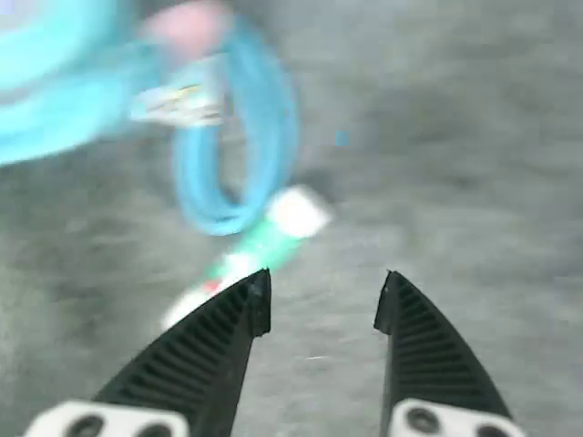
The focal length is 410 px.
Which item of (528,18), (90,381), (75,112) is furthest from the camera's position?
(90,381)

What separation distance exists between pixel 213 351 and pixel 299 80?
113 millimetres

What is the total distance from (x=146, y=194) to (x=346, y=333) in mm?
110

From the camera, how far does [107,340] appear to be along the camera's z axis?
201mm

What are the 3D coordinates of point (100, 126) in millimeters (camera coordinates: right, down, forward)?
(-85, -40, 177)

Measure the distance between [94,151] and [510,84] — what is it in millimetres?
174

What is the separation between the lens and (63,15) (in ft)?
0.545

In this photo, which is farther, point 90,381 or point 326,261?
point 90,381

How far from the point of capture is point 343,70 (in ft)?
0.535

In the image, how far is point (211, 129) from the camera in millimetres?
173

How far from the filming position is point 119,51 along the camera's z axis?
0.555ft

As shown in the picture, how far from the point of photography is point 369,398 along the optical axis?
0.632 feet

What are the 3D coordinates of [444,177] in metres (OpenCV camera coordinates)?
(0.059, -0.017, 0.167)

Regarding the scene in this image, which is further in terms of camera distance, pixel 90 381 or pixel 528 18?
pixel 90 381

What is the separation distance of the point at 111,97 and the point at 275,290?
108mm

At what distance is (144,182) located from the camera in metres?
0.182

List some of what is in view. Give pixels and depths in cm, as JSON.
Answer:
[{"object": "stick", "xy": [247, 259], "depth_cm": 18.4}]

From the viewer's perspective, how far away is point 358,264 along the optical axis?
179 millimetres
